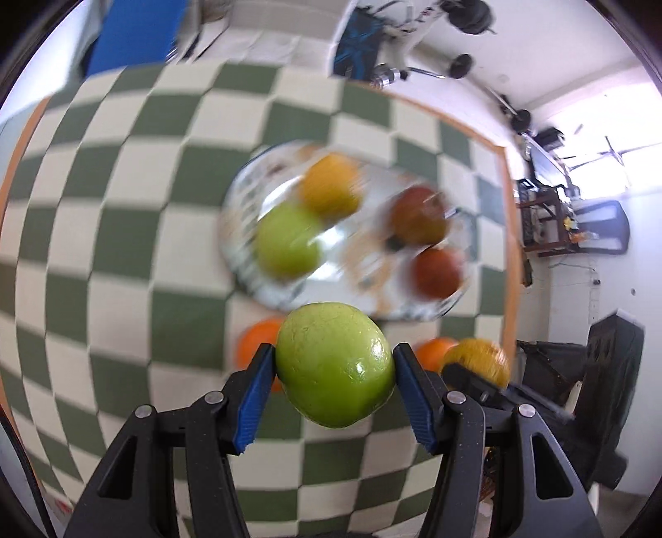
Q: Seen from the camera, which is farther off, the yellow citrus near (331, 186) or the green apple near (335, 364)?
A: Given the yellow citrus near (331, 186) and the green apple near (335, 364), the farther one from the lens is the yellow citrus.
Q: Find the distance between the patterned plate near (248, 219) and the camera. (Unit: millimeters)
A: In this image, the depth of the patterned plate near (248, 219) is roughly 210 mm.
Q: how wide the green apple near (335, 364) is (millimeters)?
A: Edge to edge, the green apple near (335, 364) spans 51 mm.
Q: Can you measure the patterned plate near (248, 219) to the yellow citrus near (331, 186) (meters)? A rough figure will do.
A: The distance from the patterned plate near (248, 219) to the yellow citrus near (331, 186) is 0.08 m.
